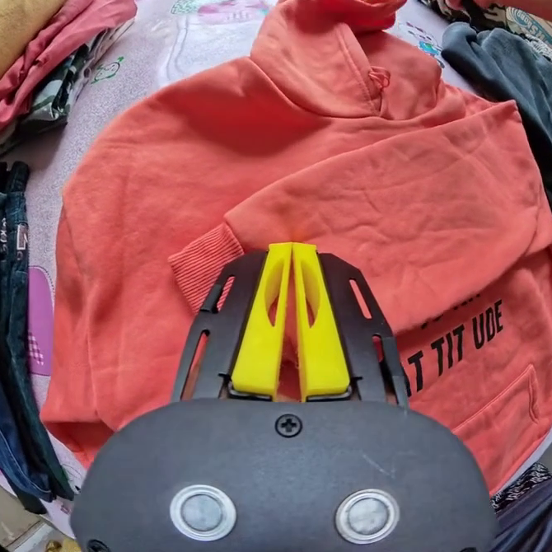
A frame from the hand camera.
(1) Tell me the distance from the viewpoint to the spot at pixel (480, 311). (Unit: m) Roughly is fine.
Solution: Approx. 0.21 meters.
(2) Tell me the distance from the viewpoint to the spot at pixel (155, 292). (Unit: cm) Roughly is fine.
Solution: Approx. 17 centimeters.
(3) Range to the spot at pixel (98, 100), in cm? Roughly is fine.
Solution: Approx. 22 centimeters.
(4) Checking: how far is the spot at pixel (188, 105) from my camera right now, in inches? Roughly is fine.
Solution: Approx. 6 inches.
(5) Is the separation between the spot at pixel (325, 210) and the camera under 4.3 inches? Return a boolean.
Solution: False
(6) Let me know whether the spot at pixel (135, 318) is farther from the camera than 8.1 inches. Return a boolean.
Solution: False
